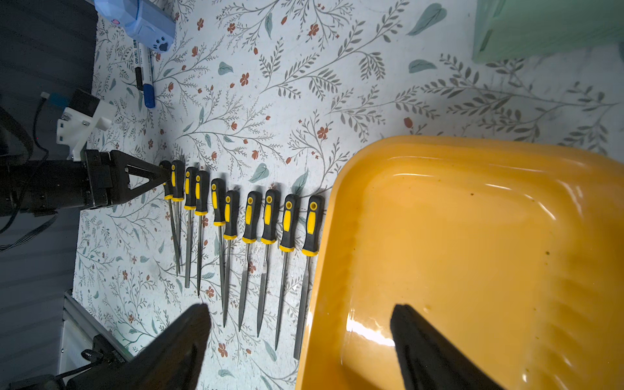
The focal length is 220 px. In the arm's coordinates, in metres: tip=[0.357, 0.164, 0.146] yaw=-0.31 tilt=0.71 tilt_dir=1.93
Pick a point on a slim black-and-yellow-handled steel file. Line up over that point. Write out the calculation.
Slim black-and-yellow-handled steel file: pixel (254, 197)
Where the gripper would land: (368, 257)
Gap right in the picture ~ -0.136 m
Gap up in the picture ~ 0.056 m
Picture right, in the arm's axes = (cos(yaw), sin(yaw)) = (cos(-0.31), sin(-0.31)) = (0.952, -0.305)
Picture up, in the arm's axes = (-sin(yaw), cos(yaw)) = (0.305, 0.952)
Move = gap right * picture right + gap up * picture up = -0.136 * (0.952, -0.305) + 0.056 * (0.305, 0.952) = (-0.112, 0.095) m
Goal = tip + move = (0.357, 0.164) + (-0.112, 0.095) = (0.245, 0.259) m
Distance to move = sqrt((-0.112)**2 + 0.095**2) = 0.147 m
Lined up before the move (within 0.02 m)? 0.147 >= 0.02, so no
